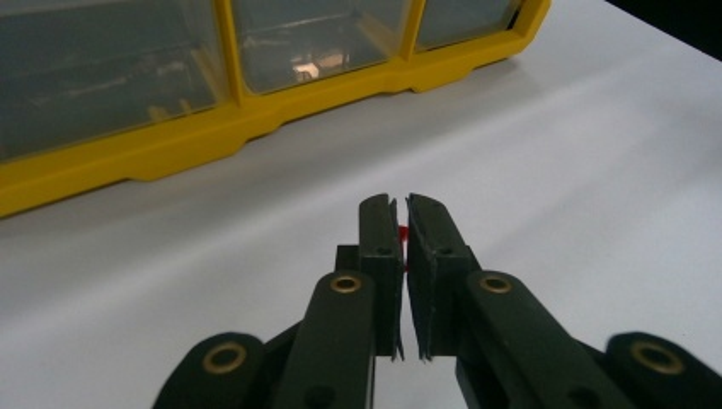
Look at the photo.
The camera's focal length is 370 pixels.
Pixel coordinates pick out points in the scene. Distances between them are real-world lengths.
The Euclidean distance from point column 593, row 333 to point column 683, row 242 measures 101 millimetres.
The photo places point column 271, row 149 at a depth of 224 millimetres.
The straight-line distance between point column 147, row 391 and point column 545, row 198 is 229 millimetres.
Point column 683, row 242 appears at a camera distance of 223 millimetres.
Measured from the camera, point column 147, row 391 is 139 millimetres away.
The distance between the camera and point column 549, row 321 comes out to 62 millimetres.
